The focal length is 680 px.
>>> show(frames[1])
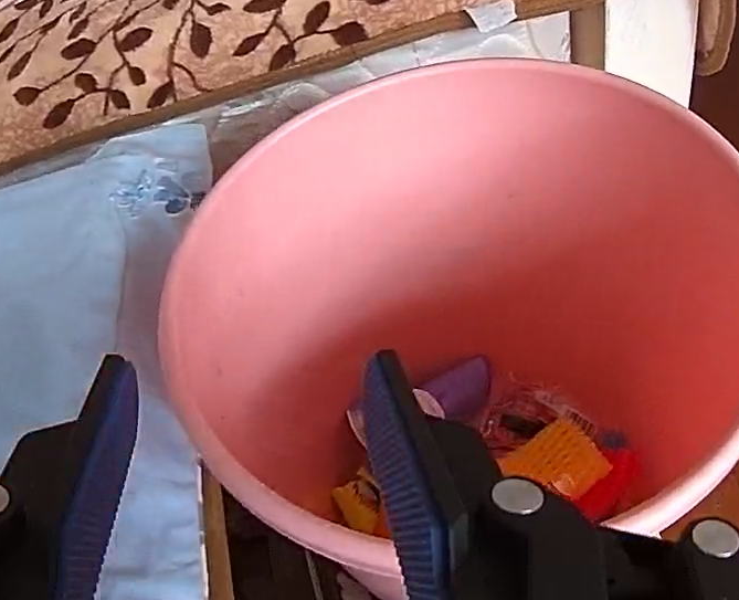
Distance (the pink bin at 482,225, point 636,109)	10.6 centimeters
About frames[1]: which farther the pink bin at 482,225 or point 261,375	the pink bin at 482,225
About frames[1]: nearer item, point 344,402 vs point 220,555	point 220,555
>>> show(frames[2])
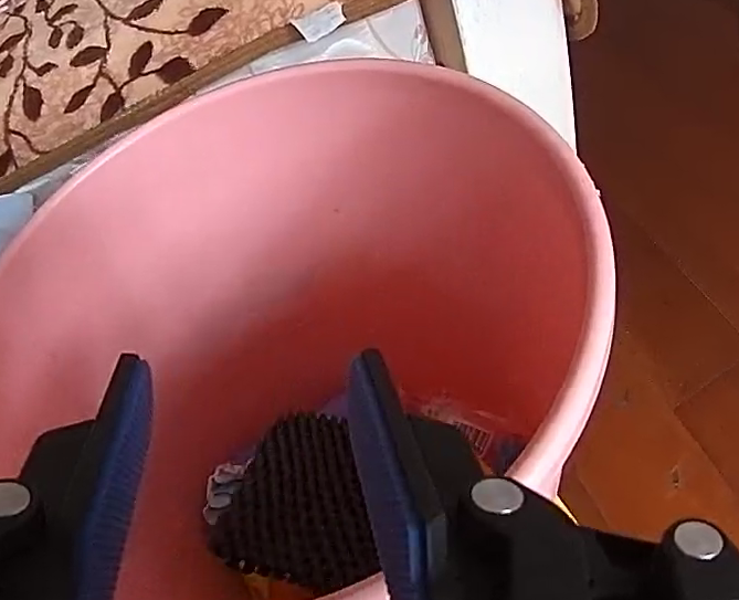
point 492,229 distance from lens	25.1 centimeters
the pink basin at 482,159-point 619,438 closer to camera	the pink basin at 482,159
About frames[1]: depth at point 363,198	31.4 centimeters
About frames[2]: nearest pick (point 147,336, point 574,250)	point 574,250
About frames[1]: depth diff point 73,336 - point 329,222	-5.0 centimeters
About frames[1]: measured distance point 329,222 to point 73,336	12.5 centimeters
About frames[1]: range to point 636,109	25.9 centimeters
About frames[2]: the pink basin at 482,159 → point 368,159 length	5.9 centimeters
